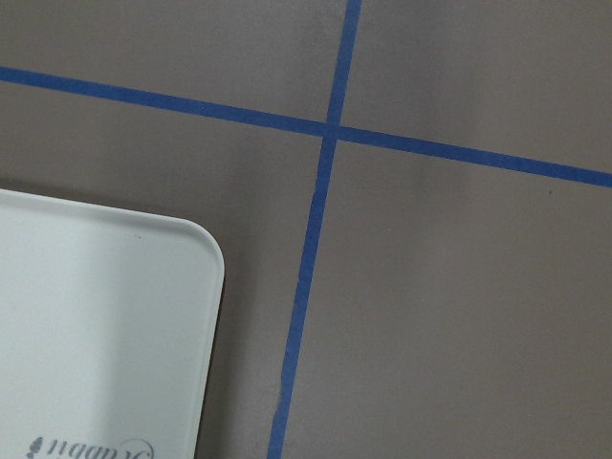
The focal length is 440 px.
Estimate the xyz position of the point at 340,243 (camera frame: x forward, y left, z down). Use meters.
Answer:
(0.311, -0.024, 0.011)

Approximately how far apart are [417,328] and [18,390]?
0.28 meters

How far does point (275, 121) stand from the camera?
309 millimetres

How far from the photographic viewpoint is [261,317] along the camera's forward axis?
12.20 inches

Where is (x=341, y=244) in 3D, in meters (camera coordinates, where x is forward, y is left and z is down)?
(0.311, -0.025, 0.012)

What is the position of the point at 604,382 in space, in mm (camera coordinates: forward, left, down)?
(315, -214, 111)

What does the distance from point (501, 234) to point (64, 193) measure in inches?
12.11

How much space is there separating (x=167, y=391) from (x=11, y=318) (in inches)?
4.66

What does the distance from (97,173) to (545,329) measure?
1.098 ft

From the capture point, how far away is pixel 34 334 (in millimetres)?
303

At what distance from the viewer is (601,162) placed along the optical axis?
314 millimetres

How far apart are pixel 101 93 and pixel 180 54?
2.38 inches

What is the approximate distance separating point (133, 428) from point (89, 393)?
3.9cm

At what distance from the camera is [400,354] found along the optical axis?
312 millimetres

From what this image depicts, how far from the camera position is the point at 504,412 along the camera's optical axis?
0.31 metres

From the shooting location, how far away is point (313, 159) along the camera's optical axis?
310 millimetres

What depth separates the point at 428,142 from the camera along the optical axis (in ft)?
1.02

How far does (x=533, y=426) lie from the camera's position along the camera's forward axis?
314 millimetres
